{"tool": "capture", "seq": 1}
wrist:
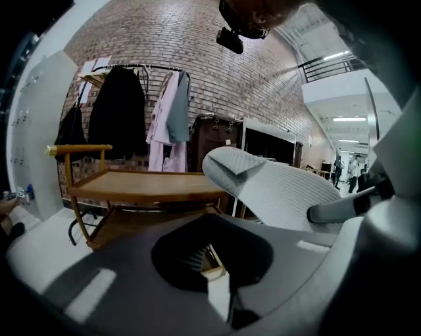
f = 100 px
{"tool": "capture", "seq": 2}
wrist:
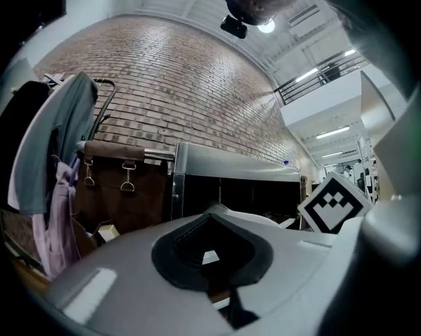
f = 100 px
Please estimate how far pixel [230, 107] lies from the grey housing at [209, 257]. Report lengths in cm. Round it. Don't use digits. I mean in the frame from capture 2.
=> one hundred thirty-one centimetres
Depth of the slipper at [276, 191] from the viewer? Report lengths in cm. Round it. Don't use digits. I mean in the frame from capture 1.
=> thirteen centimetres
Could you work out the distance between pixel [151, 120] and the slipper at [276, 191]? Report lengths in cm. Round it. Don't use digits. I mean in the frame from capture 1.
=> one hundred eight centimetres
